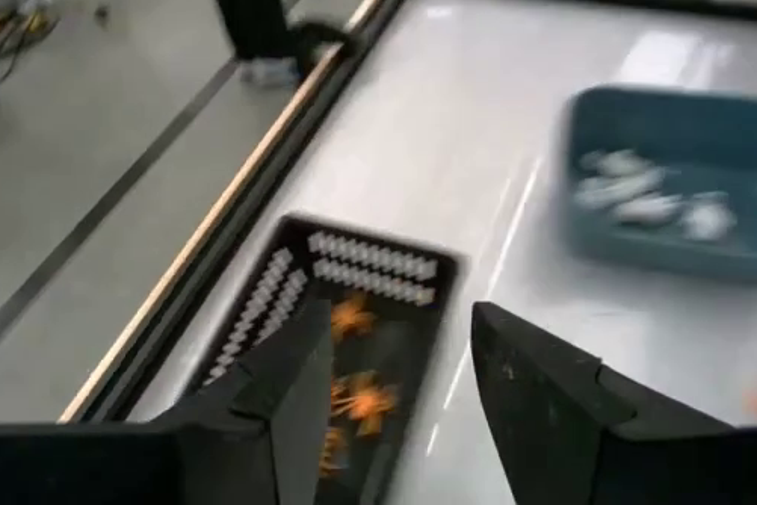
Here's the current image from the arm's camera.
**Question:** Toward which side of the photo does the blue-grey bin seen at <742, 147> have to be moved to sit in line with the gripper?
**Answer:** left

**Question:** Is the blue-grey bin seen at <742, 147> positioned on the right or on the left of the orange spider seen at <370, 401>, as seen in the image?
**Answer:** right

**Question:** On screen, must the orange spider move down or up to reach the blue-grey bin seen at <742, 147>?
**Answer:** up

